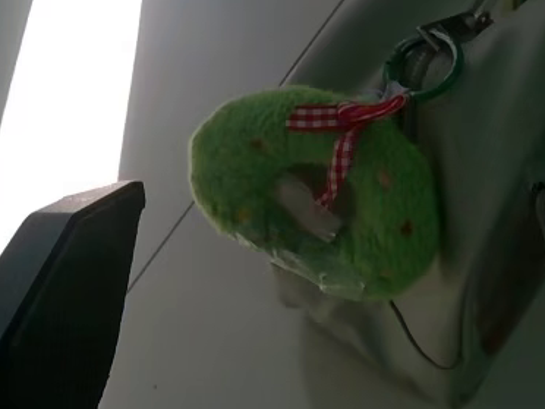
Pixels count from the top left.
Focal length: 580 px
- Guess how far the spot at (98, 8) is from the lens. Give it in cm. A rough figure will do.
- 47 centimeters.
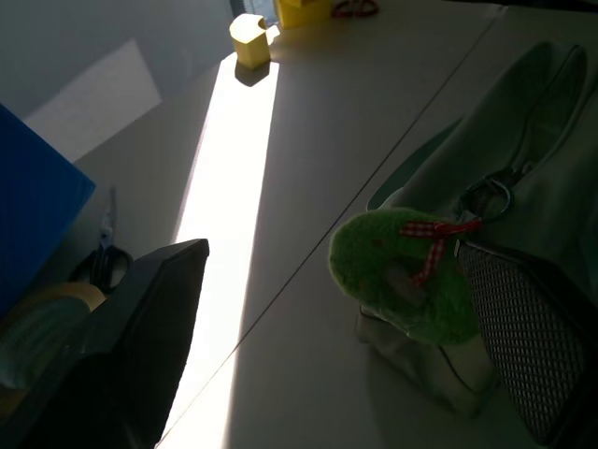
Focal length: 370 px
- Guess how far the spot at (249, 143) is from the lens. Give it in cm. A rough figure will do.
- 49 centimeters.
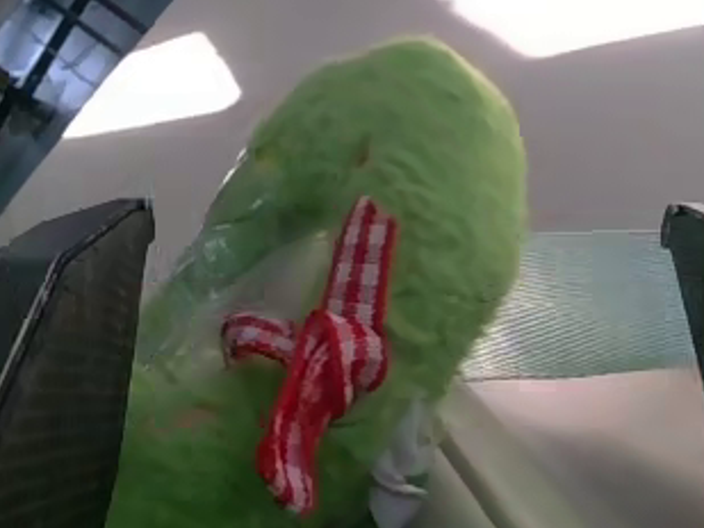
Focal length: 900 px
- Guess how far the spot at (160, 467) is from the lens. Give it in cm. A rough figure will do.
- 10 centimeters.
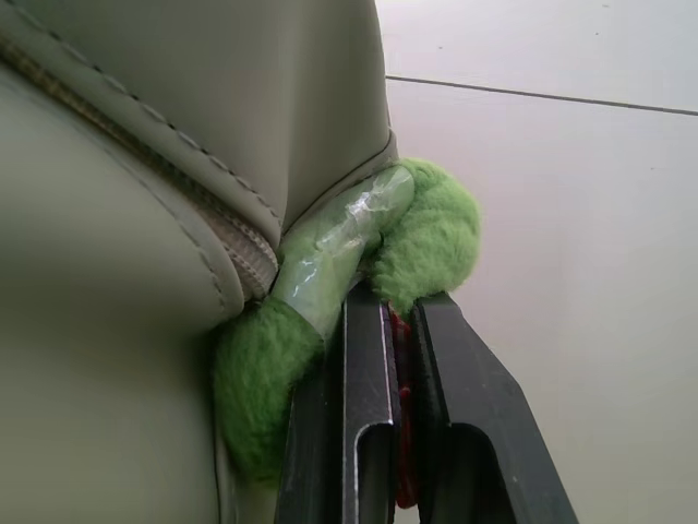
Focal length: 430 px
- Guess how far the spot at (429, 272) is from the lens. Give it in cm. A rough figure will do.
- 8 centimeters.
